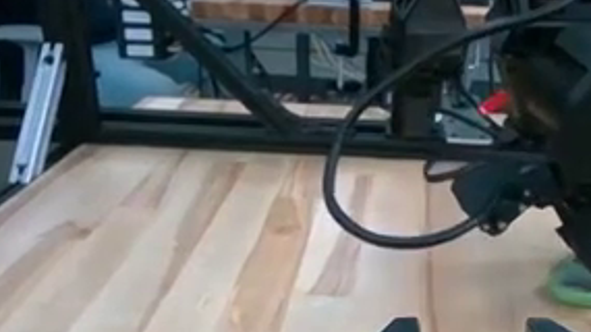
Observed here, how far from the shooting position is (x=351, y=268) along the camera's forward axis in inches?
20.26

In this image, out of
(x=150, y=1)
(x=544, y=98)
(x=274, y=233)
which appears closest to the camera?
(x=544, y=98)

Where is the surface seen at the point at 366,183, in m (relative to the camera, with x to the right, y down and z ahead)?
(0.070, 0.018, 0.668)

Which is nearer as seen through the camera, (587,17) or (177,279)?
(587,17)

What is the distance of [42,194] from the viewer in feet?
2.171

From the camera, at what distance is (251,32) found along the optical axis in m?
1.748

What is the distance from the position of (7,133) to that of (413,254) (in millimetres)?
498

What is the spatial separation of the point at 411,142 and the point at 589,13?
361 mm

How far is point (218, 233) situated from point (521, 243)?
0.251 m

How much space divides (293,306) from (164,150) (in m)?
0.342

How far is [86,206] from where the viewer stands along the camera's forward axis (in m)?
0.630

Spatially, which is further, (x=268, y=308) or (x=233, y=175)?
(x=233, y=175)

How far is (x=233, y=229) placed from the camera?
58.2 cm

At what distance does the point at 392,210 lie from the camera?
60.9 cm

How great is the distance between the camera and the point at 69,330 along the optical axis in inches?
17.81

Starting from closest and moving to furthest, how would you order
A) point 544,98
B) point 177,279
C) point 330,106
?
point 544,98 < point 177,279 < point 330,106

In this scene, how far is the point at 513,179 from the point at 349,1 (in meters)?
1.307

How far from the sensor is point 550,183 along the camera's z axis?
439mm

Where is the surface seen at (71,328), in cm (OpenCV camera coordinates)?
(-14.0, 10.5, 45.5)

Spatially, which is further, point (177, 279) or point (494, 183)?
point (177, 279)

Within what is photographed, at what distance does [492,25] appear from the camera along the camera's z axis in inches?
15.20

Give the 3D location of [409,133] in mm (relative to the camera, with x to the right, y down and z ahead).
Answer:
(123, -35, 725)

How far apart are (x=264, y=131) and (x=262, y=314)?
0.329 metres
